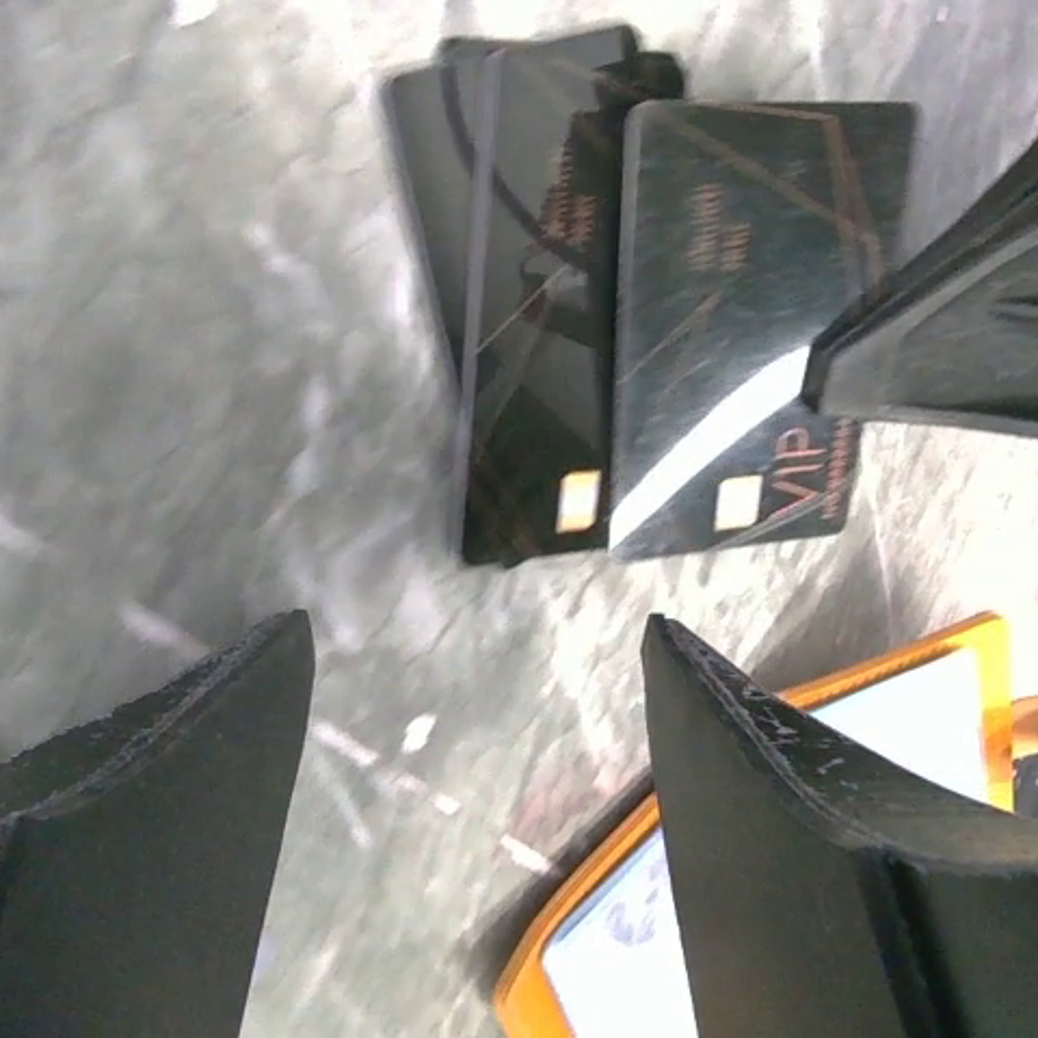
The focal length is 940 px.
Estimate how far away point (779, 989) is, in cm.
7.6
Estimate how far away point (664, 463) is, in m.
0.184
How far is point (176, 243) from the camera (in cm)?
12.7
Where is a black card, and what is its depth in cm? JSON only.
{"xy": [764, 200], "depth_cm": 17.0}
